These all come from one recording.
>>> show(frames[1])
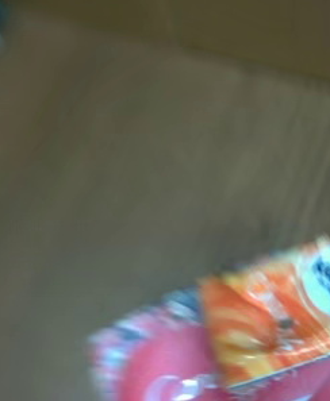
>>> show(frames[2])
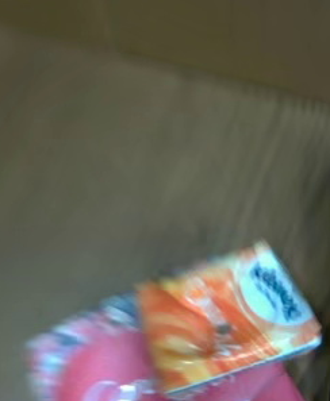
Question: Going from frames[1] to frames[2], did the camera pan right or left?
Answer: Right

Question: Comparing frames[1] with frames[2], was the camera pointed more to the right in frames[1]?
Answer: No

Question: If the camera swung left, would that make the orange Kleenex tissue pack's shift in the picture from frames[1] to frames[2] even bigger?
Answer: No

